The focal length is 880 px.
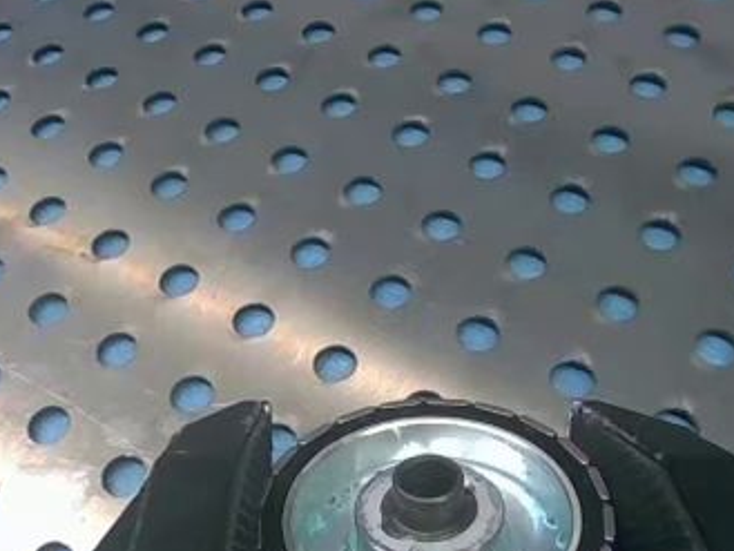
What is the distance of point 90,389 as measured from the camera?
0.13 m

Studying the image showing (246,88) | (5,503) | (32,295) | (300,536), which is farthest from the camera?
(246,88)

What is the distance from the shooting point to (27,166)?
0.16 m

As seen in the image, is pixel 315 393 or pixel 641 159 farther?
pixel 641 159

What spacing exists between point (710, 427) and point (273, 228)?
0.07 meters

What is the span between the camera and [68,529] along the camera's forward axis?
0.12 metres

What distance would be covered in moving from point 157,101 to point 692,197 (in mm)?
100

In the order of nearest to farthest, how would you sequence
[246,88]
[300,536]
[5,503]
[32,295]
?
[300,536]
[5,503]
[32,295]
[246,88]

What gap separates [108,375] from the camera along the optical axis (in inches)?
5.21

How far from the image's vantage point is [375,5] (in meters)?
0.18

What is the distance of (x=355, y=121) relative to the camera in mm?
163

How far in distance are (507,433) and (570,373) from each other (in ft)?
0.14

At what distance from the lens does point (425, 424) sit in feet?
0.31

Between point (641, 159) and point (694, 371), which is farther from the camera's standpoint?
point (641, 159)

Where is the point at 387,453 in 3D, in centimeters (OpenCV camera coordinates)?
(0.2, 1.9, 9.2)

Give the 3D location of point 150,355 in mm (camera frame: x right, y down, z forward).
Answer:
(-34, 13, 134)

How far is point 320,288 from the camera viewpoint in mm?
141

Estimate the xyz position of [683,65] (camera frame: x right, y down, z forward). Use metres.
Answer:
(0.058, -0.038, 0.168)

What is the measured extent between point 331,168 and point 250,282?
0.091 feet

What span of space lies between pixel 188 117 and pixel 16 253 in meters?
0.04

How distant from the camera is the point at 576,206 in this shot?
0.491 ft

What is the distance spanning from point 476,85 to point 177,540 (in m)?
0.12

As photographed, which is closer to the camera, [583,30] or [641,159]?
[641,159]
